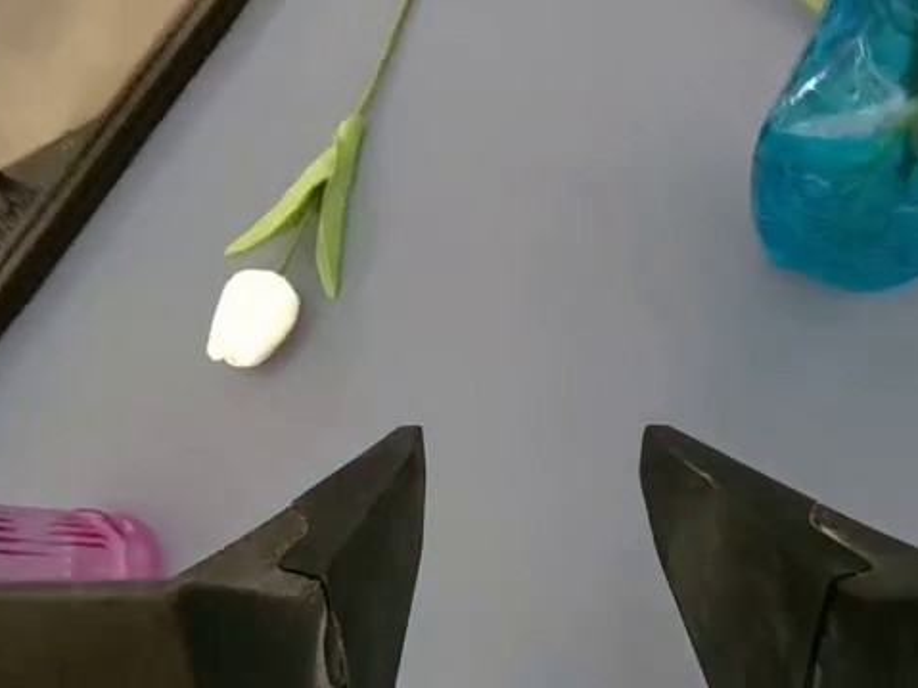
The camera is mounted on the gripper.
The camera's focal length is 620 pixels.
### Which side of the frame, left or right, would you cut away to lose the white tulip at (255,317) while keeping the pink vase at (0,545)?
Right

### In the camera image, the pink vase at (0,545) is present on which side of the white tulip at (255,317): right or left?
Left

